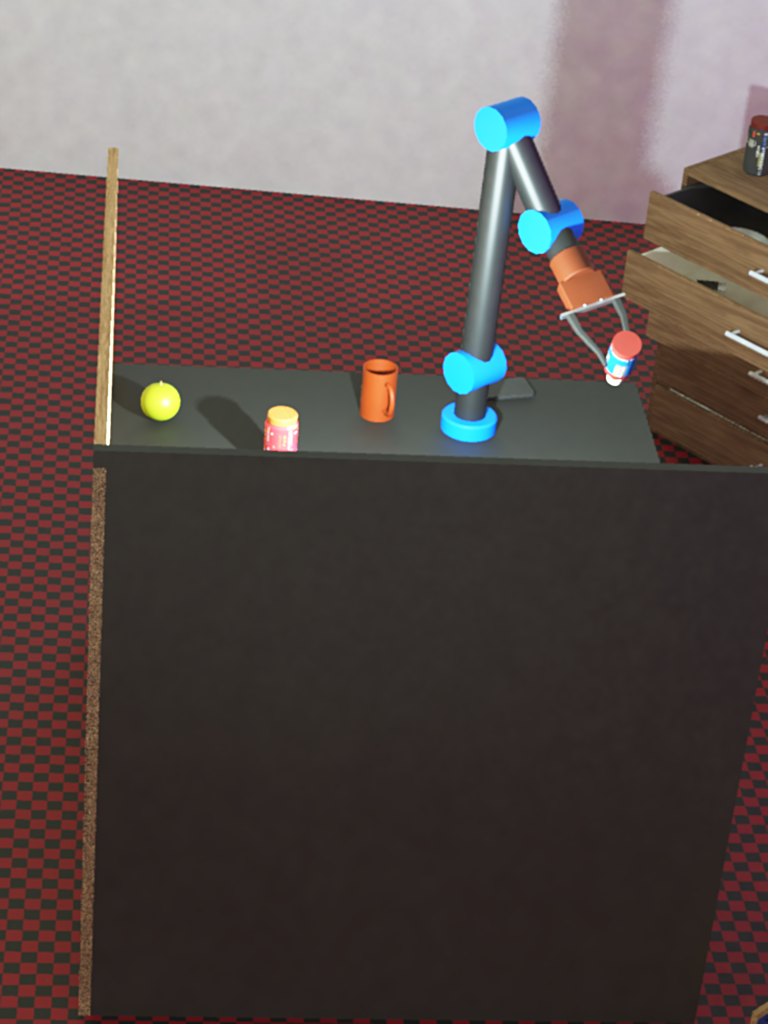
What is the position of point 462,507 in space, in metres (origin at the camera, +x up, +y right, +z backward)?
(0.007, 0.124, -4.190)

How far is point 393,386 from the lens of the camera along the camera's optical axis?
5.225 metres

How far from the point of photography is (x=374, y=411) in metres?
5.239

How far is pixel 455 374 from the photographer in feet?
16.937

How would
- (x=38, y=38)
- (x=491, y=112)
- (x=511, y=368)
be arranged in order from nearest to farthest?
(x=491, y=112)
(x=511, y=368)
(x=38, y=38)

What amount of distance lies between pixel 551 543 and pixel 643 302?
6.999 ft

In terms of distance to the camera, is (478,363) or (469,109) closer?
(478,363)

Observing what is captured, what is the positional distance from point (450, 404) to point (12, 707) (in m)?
1.099

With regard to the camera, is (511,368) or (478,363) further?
(511,368)

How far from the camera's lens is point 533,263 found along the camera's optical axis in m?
7.431

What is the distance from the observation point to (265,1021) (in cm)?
471.1

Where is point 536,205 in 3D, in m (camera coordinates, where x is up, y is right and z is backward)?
(0.570, 0.283, -4.945)

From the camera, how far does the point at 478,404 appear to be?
519.3 cm

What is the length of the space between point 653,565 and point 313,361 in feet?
8.782

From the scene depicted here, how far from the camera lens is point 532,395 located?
17.670ft

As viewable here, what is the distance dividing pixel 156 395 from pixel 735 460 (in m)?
1.849

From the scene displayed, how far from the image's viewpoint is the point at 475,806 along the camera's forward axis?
177.30 inches
